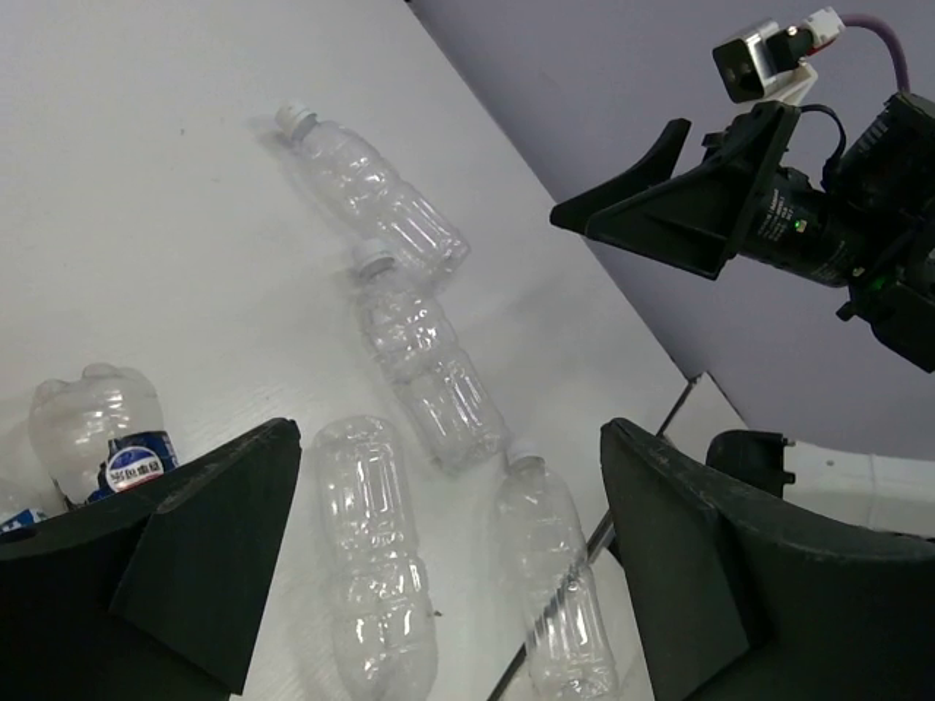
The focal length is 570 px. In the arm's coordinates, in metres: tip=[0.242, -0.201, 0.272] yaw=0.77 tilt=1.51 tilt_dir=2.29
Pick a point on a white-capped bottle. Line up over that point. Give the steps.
White-capped bottle: pixel (348, 174)
Spot straight below the gripper: (196, 600)
Error right in the image ≈ 0.029 m
Error up in the image ≈ 0.359 m
Image right, in the arm's axes = (cos(yaw), sin(yaw)) = (cos(0.77), sin(0.77)) = (0.718, 0.696)
Image up, in the arm's axes = (-sin(yaw), cos(yaw)) = (-0.696, 0.718)
Move = error right × image right + error up × image up = 0.029 × (0.718, 0.696) + 0.359 × (-0.696, 0.718) = (-0.229, 0.278) m
Target = tip + move = (0.242, -0.201) + (-0.229, 0.278) = (0.013, 0.077) m
Distance to move = √((-0.229)² + 0.278²) = 0.360 m
Lined up to begin with (within 0.02 m)? 0.360 ≥ 0.02, so no
